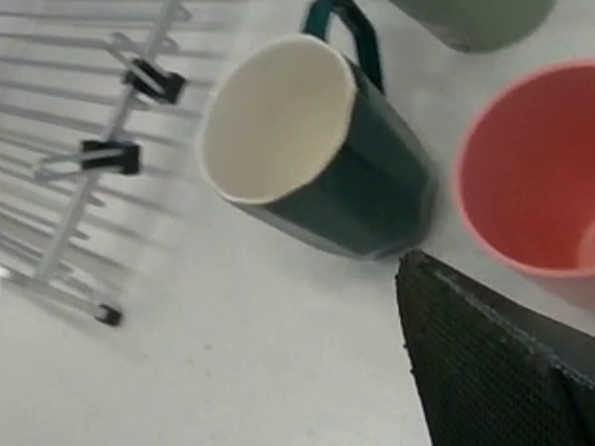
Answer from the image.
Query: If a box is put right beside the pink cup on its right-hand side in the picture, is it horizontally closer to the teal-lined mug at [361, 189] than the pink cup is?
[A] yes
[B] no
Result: [B]
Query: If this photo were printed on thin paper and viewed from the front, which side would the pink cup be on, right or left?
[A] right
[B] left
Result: [A]
